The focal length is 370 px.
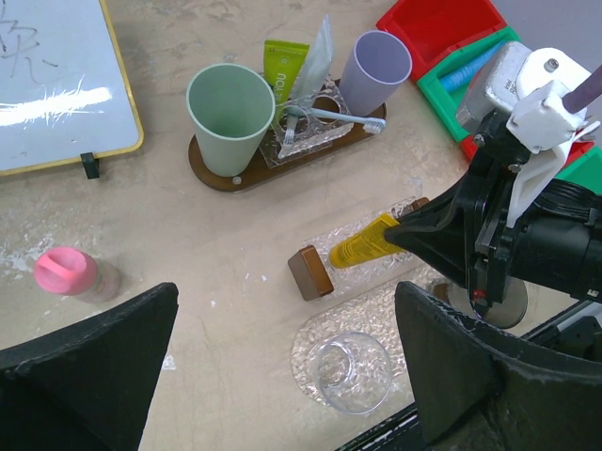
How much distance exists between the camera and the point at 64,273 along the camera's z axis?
0.307 metres

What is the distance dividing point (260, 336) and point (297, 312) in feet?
0.188

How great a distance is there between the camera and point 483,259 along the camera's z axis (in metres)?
0.226

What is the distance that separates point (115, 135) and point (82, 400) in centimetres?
43.2

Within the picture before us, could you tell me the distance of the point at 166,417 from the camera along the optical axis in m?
0.414

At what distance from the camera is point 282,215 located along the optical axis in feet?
1.669

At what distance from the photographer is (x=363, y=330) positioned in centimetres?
49.6

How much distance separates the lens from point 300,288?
0.480 m

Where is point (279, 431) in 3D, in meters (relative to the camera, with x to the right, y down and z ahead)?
(-0.031, 0.246, 0.439)

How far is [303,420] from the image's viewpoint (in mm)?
449

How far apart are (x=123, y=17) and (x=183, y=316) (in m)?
0.438

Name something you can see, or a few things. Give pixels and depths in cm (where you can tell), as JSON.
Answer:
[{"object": "toothbrush", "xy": [343, 116], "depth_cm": 43.2}, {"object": "brown tray", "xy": [211, 177], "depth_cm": 47.1}, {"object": "clear cup", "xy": [350, 371]}]

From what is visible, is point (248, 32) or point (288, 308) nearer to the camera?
point (288, 308)

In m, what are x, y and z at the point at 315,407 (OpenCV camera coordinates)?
(0.012, 0.224, 0.456)

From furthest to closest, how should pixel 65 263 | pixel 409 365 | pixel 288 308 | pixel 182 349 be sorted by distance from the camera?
pixel 288 308 > pixel 182 349 > pixel 65 263 > pixel 409 365

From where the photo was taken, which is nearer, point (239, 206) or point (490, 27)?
point (239, 206)

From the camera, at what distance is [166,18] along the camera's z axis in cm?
54.3

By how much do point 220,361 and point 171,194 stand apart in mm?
222
